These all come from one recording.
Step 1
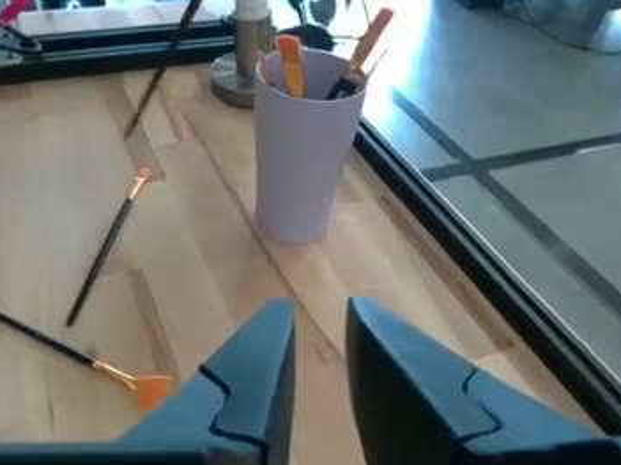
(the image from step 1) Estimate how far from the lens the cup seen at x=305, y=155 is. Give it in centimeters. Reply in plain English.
The camera is 39.0 cm from the cup seen at x=305, y=155.
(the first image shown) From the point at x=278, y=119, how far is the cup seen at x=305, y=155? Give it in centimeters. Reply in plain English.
3.1 cm
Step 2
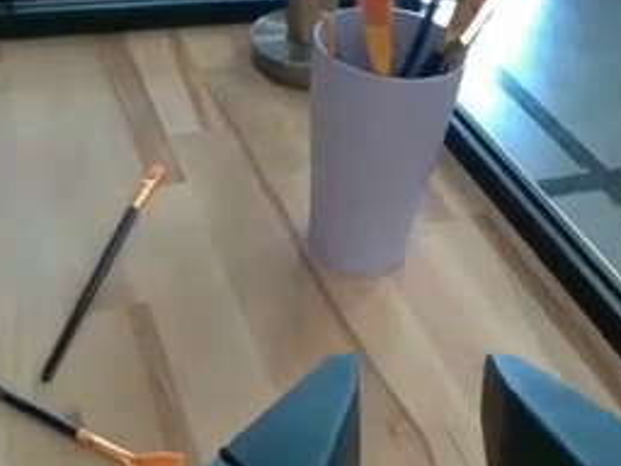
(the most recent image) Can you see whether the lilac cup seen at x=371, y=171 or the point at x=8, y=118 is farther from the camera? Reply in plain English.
The point at x=8, y=118 lies farther out.
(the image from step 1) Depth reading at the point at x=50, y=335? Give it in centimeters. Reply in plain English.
Estimated at 35.6 cm.
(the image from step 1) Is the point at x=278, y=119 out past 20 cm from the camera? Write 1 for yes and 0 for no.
1
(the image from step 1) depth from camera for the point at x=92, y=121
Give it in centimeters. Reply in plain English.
That's 54.3 cm.
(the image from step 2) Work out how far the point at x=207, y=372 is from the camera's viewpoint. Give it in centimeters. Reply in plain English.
38.5 cm or so.
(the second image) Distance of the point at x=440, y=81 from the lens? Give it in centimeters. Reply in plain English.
That's 36.4 cm.
